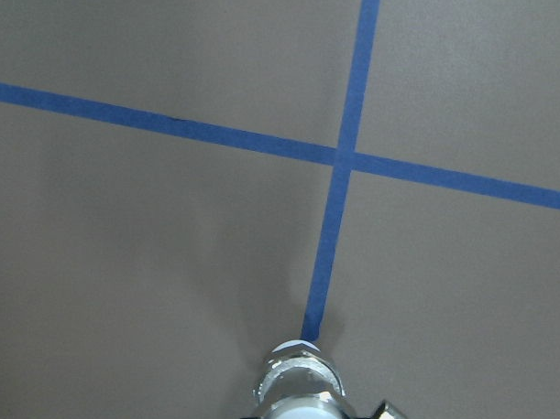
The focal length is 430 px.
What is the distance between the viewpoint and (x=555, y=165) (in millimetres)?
237

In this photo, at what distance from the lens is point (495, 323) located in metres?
0.236

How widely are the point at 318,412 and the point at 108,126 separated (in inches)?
7.04

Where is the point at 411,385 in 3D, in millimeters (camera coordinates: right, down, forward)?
(73, 98, 235)

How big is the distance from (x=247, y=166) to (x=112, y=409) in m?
0.153

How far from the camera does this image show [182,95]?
23.3 centimetres

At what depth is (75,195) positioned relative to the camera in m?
0.232

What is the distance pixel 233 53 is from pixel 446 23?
11.9 centimetres

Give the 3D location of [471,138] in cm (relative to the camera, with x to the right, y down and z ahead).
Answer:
(10.6, -3.9, 23.6)

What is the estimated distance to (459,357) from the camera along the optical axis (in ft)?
0.772

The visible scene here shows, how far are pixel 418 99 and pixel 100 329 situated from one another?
0.710 ft

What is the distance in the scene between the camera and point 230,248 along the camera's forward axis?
234mm

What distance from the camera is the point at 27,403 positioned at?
9.13 inches

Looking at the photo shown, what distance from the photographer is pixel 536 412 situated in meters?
0.236

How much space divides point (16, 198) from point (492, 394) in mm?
284

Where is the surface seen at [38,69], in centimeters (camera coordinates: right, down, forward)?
(-13.2, -7.7, 23.2)

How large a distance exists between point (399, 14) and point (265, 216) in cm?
13.4

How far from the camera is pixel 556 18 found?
23.7cm
